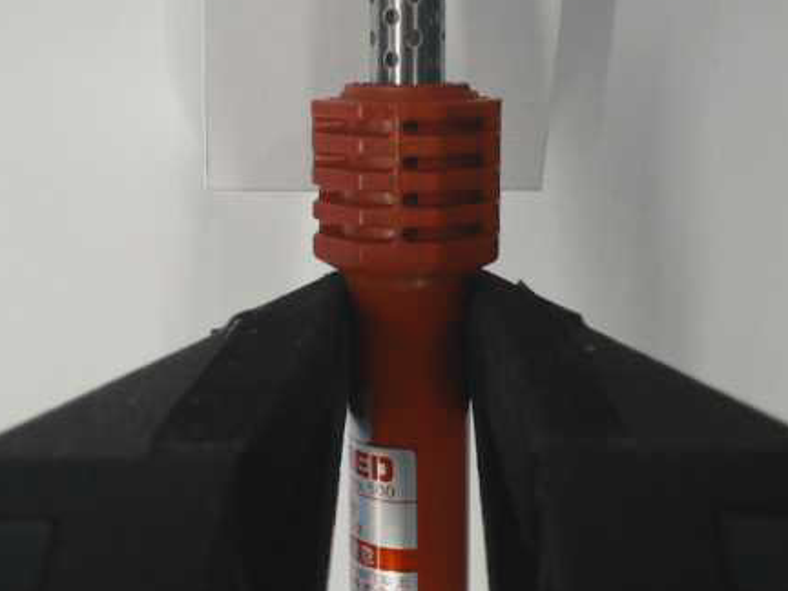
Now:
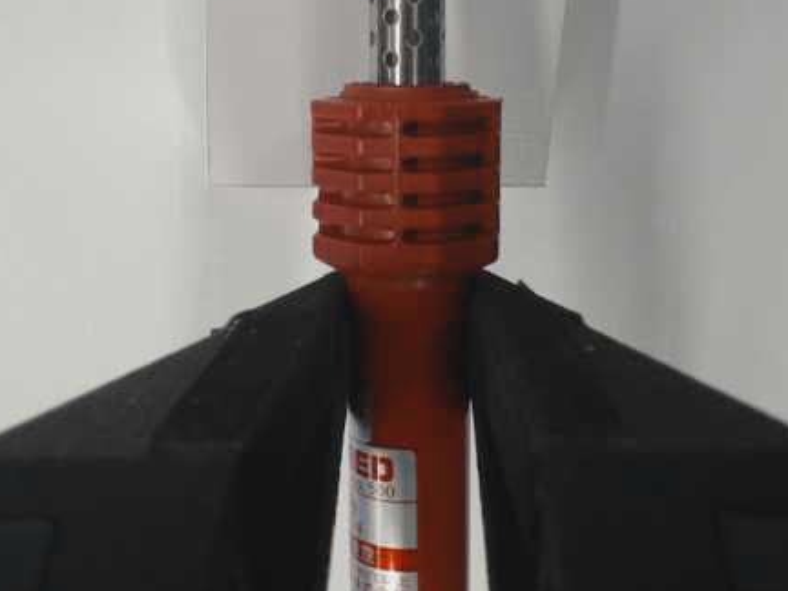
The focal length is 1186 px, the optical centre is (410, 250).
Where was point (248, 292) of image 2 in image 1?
[248, 295]
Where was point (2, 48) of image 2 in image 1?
[2, 48]
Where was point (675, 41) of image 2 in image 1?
[673, 42]
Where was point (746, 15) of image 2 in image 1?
[744, 17]
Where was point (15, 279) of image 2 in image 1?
[14, 280]
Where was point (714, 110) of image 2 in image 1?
[711, 111]
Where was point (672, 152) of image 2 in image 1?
[669, 153]
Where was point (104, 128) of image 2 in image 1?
[104, 129]
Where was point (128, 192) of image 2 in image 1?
[127, 193]
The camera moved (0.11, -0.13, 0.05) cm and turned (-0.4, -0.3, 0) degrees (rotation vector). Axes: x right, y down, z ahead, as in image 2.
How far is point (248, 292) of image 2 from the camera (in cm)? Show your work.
In image 1: (248, 295)
Lens distortion: small
Corrected for the turn = (248, 295) rotated by (0.4, 0.3, 0) degrees = (254, 287)
Shift in x = 254 − 248 = 6 px, too small to triangulate
Estimated depth ≈ 22.9 cm
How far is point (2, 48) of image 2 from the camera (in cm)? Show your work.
In image 1: (2, 48)
Lens distortion: small
Corrected for the turn = (2, 48) rotated by (0.4, 0.3, 0) degrees = (8, 40)
Shift in y = 40 − 48 = -8 px, too small to triangulate
Estimated depth ≈ 20.3 cm
